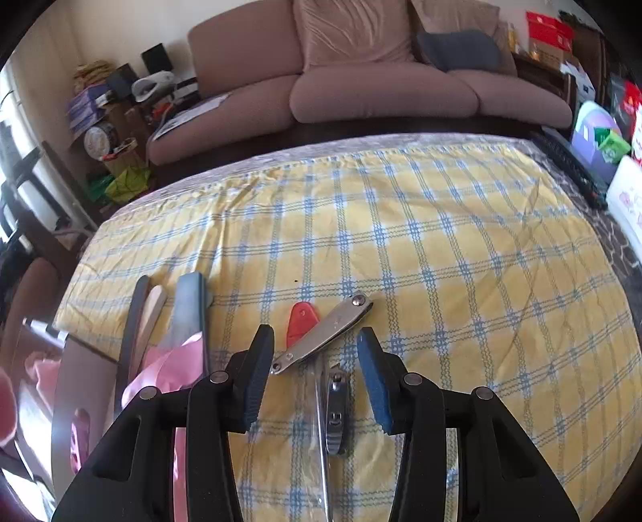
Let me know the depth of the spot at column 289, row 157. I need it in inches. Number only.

12.2

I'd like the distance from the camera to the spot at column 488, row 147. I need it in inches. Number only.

9.6

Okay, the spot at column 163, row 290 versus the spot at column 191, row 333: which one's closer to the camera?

spot at column 191, row 333

